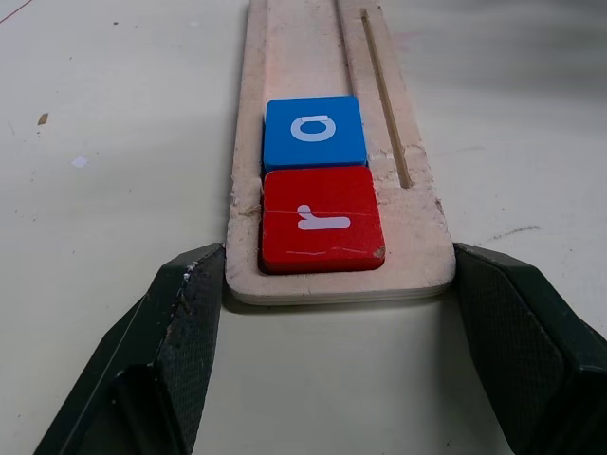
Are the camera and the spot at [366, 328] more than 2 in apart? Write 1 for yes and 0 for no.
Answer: 1
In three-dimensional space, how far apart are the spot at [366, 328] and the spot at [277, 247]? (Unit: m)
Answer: 0.032 m.
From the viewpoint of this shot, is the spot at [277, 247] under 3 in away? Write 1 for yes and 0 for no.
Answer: 0
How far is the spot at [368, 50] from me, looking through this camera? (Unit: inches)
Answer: 6.5 in.
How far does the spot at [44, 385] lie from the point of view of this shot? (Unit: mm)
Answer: 94 mm.
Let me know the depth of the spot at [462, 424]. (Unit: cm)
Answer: 8.5 cm.
